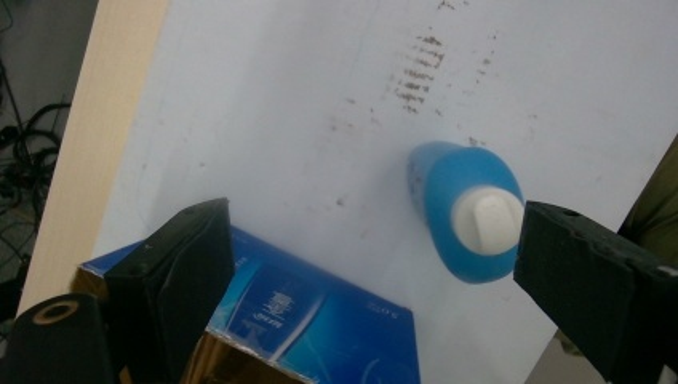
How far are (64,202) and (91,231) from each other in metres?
0.049

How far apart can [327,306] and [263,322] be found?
0.241 ft

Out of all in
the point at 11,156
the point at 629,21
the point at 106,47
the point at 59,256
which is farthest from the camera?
the point at 11,156

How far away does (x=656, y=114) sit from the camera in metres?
0.315

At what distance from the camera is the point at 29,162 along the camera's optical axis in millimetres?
1105

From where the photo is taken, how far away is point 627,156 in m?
0.323

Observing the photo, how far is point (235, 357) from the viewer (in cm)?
29.1

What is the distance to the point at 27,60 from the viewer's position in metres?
1.102

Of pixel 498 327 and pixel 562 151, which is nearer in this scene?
pixel 562 151

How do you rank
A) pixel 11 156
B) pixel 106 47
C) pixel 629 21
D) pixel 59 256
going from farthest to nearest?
pixel 11 156
pixel 59 256
pixel 106 47
pixel 629 21

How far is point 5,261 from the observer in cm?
114.6

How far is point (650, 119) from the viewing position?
31.6cm

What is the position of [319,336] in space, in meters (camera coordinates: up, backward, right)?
(-0.107, -0.257, -0.015)

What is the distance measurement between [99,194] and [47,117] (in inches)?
38.33

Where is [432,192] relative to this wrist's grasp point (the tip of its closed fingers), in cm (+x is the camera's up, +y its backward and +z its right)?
(0.7, -7.8, 4.2)

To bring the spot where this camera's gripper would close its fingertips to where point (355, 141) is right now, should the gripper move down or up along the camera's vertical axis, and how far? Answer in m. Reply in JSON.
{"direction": "up", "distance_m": 0.059}

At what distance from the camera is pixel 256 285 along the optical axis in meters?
0.284

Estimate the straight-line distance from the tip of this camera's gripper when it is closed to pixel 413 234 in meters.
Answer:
0.255

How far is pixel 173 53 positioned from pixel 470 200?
1.132 feet

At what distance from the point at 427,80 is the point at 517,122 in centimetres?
9.4

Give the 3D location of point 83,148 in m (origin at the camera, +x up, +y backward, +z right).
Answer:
(0.052, -0.404, -0.300)

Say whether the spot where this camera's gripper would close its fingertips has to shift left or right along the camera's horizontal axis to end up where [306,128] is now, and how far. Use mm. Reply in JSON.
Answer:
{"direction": "left", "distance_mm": 44}

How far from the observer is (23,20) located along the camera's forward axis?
3.569ft

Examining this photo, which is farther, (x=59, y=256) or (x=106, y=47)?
(x=59, y=256)

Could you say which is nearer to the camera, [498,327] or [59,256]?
[498,327]

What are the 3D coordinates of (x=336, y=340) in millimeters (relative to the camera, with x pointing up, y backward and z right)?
(-112, -262, -2)

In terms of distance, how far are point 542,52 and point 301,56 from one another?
0.750 ft
